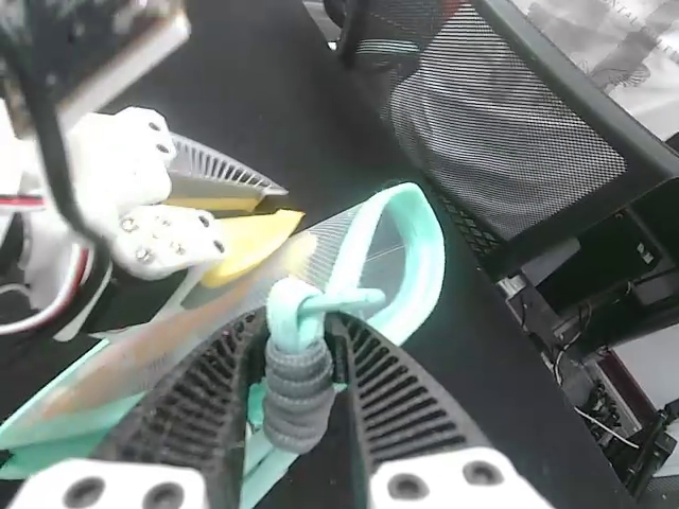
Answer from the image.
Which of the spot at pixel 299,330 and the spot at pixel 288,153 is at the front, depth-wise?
spot at pixel 299,330
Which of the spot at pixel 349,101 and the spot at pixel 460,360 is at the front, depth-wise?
spot at pixel 460,360
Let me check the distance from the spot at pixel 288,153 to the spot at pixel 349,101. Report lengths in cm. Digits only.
12.6
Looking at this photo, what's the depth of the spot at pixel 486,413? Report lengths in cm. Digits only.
42.0
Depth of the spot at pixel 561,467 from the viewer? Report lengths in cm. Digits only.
43.4
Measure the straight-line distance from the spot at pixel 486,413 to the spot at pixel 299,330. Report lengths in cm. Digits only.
35.1
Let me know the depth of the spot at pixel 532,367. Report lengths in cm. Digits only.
47.5
